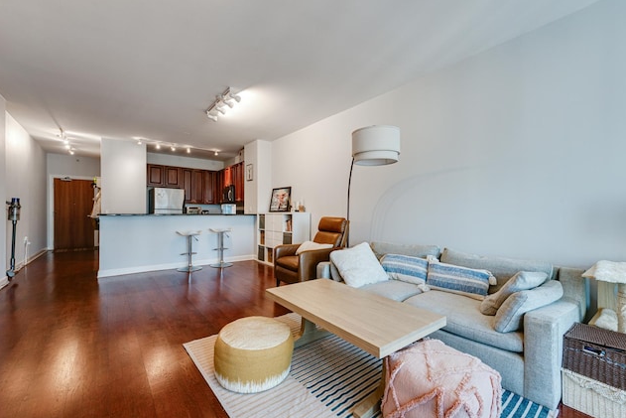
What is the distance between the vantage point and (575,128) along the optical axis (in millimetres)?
2095

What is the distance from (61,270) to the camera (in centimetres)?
489

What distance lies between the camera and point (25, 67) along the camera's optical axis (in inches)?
111

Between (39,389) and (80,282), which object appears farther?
(80,282)

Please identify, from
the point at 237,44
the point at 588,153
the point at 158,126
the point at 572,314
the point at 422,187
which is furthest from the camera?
the point at 158,126

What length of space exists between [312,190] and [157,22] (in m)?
3.10

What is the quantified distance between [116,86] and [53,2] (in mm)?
1421

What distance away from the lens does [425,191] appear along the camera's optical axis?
307 cm

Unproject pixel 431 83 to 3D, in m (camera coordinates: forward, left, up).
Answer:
(3.01, -1.32, 1.39)

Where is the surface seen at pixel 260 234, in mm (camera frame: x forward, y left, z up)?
(5719, 1110, -549)

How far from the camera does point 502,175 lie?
8.12ft

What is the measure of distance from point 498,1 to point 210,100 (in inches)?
127

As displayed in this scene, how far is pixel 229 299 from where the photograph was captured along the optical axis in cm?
333

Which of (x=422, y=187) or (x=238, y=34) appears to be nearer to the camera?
(x=238, y=34)

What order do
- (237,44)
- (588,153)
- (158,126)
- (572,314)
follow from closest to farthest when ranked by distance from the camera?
(572,314) < (588,153) < (237,44) < (158,126)

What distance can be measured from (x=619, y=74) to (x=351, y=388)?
2.86m

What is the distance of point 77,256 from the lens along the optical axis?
6.42m

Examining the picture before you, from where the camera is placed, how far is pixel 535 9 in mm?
2051

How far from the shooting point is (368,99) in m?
3.70

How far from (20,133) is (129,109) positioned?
9.03 ft

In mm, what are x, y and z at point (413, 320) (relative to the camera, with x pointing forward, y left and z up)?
(1601, -597, -662)

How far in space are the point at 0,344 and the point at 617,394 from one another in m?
4.19

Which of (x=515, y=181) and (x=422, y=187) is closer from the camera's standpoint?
(x=515, y=181)
